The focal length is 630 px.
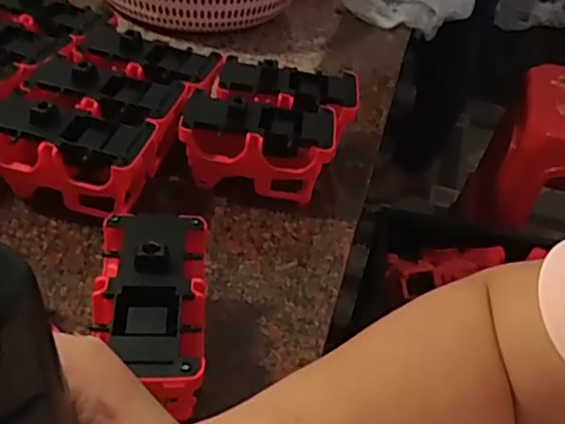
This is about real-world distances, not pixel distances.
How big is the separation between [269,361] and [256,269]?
4.13 inches

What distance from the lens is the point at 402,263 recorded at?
1.053 metres

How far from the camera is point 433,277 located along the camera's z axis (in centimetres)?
103.2

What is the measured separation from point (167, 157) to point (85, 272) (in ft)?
0.532

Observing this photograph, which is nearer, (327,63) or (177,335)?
(177,335)

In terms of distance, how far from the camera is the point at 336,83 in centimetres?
70.6

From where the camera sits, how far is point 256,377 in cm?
51.0

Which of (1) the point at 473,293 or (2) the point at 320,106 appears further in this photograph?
(2) the point at 320,106

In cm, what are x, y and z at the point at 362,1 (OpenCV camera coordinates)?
(12.9, -33.8, 101.2)

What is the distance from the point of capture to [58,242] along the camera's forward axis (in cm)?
59.7

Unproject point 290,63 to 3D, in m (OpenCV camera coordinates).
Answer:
(0.011, -0.217, 0.918)

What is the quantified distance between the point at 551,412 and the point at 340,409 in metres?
0.131

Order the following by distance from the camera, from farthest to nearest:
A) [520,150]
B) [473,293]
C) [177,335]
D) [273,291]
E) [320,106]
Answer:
[520,150]
[320,106]
[273,291]
[177,335]
[473,293]

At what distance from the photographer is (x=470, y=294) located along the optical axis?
1.122ft

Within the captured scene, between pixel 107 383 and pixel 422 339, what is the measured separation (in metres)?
0.178

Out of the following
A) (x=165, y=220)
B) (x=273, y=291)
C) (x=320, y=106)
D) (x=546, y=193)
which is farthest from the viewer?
(x=546, y=193)

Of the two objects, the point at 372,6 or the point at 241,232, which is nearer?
the point at 241,232

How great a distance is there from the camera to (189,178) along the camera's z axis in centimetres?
68.2

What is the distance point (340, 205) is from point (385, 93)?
24.2 centimetres

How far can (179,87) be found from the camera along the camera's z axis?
0.660 meters

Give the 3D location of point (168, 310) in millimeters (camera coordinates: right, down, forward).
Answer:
(-81, 69, 444)

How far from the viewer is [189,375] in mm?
405

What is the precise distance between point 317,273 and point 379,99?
34.3 centimetres
